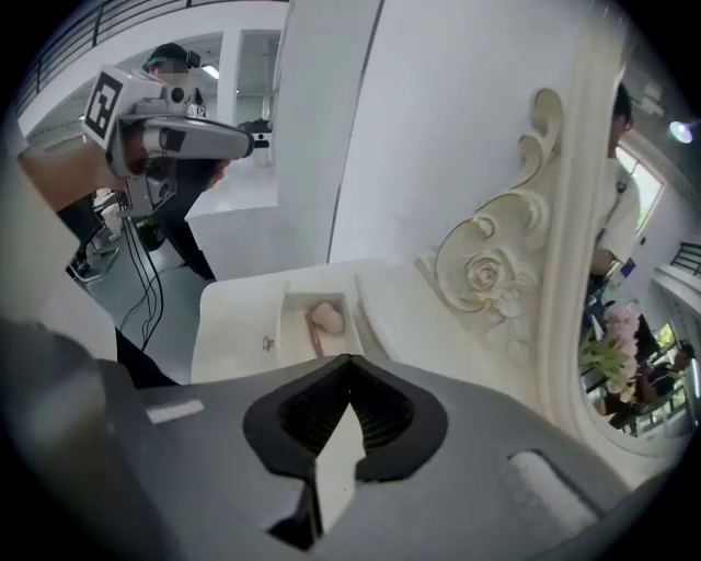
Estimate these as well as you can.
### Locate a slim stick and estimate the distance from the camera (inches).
(313,340), 10.4 inches

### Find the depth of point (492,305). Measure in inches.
approx. 7.2 inches

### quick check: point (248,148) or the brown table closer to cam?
no brown table visible

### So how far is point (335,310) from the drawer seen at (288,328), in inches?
approx. 3.4 inches

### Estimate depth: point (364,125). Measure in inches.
approx. 16.1 inches

